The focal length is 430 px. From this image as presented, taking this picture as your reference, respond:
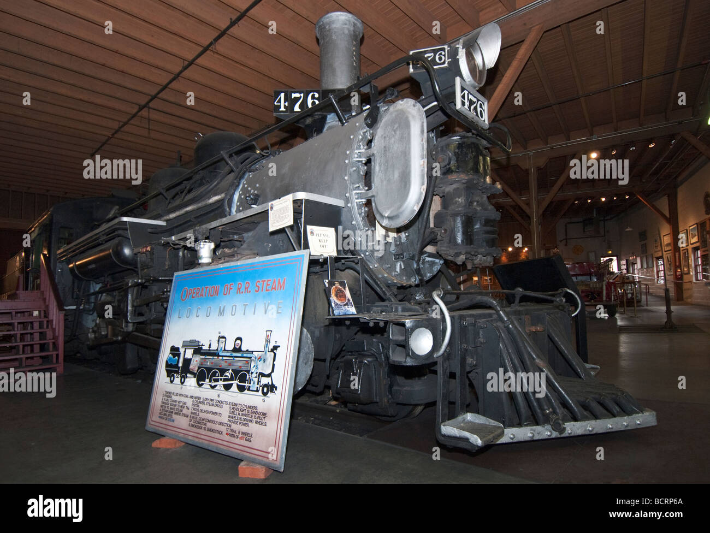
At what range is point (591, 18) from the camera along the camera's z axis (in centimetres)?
570

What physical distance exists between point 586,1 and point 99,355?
761 cm

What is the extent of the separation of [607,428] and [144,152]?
9685 millimetres

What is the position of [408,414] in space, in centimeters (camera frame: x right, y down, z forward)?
(39, 110, 315)

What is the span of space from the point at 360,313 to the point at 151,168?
9.81 meters

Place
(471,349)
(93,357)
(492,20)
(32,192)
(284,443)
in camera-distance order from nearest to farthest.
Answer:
1. (284,443)
2. (471,349)
3. (492,20)
4. (93,357)
5. (32,192)

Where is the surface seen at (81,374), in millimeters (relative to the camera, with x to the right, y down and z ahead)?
(-3673, 1447, 5703)

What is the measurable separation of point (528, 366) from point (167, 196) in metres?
4.19

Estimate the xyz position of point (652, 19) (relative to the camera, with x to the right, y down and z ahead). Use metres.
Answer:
(4.07, -3.38, 5.82)

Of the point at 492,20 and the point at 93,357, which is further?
the point at 93,357

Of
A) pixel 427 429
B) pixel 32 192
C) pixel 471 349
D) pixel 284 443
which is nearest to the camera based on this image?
pixel 284 443

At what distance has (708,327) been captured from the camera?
8.45 m

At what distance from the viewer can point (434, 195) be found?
3.07m

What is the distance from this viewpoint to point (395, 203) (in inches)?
95.7

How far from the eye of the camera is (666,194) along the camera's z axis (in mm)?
19156

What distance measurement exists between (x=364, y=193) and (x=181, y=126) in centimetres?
661

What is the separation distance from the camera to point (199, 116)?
300 inches

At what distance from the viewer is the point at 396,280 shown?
2.95 m

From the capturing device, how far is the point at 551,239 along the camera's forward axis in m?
27.5

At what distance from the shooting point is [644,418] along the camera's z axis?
2.38 m

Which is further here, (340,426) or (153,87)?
(153,87)

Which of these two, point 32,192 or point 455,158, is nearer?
point 455,158

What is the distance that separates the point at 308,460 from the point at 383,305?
990 millimetres
